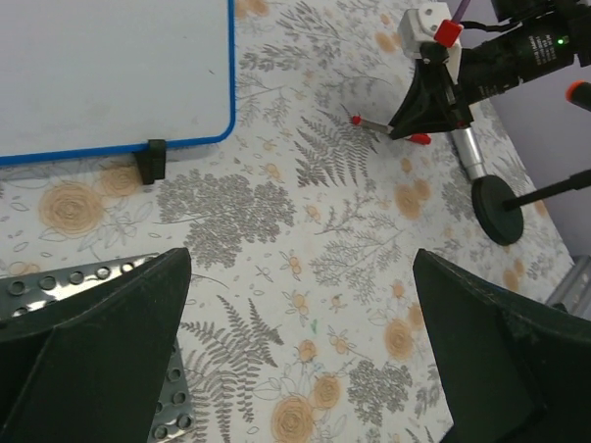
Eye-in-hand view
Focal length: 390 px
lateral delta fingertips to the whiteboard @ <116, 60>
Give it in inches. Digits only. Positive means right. -5.1
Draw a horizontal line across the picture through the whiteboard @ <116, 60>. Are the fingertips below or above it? below
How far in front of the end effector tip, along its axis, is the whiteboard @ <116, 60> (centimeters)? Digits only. 16.4
